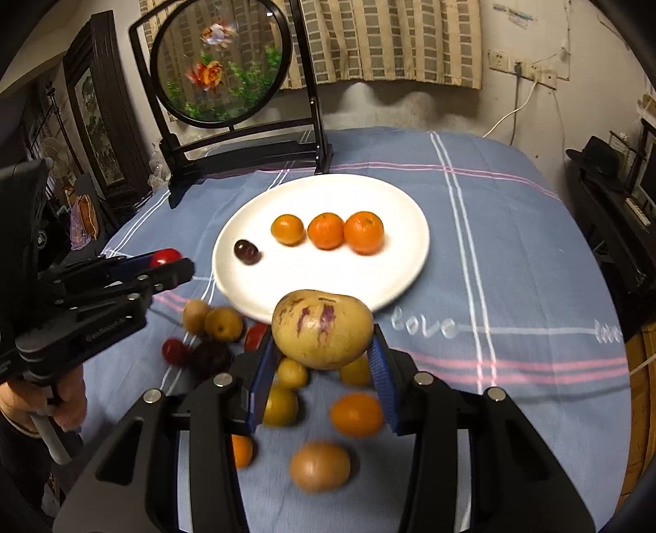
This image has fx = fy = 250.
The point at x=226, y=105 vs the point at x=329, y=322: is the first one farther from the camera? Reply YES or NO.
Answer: YES
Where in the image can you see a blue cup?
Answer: not found
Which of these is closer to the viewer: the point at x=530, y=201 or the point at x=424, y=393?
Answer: the point at x=424, y=393
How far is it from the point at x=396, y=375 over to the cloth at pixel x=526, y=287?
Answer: approximately 24 cm
